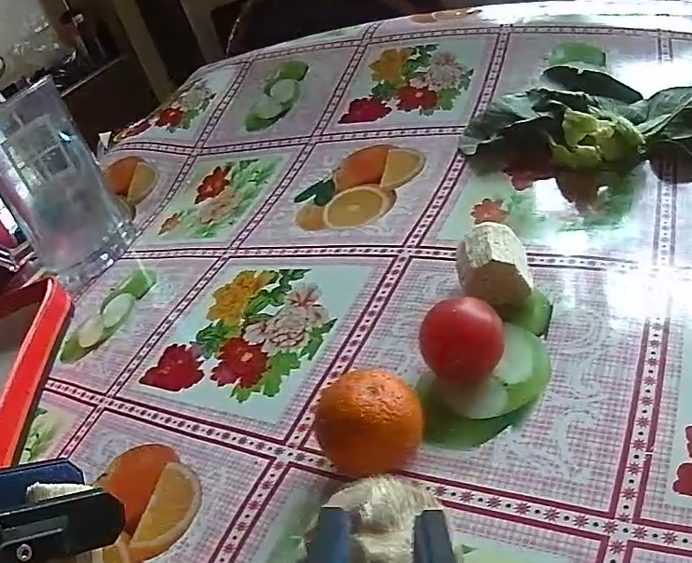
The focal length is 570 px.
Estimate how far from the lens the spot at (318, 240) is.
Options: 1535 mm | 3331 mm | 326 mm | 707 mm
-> 326 mm
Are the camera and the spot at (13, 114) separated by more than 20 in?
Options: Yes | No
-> No
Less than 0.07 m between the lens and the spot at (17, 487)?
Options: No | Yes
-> No
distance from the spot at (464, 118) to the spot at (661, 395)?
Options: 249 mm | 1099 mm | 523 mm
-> 249 mm
